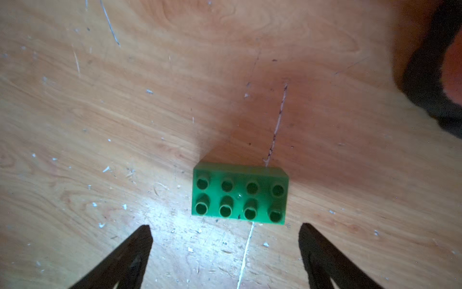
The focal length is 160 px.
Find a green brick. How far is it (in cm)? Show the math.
Pixel: (242, 193)
Endpoints: (192, 187), (287, 197)
Size in the image = sqrt((287 - 192)^2 + (197 - 187)^2) = 96 px
Actual size: about 6.3 cm
Distance = focal length * actual size / size in the image = 160 * 6.3 / 96 = 10.5 cm
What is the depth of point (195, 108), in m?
0.13
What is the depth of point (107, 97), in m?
0.13
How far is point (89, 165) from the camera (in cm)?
13.9
